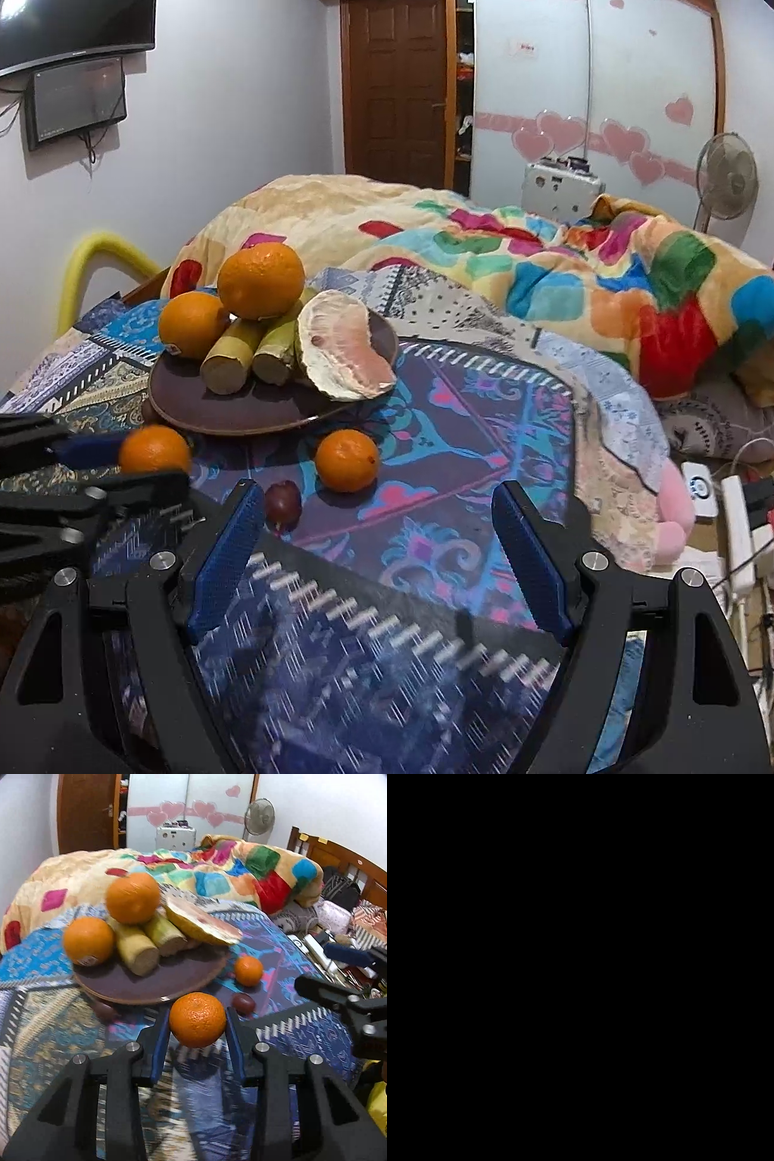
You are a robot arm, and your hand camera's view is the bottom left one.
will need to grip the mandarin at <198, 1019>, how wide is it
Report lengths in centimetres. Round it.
Roughly 4 cm

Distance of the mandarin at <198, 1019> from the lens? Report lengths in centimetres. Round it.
Roughly 10 cm

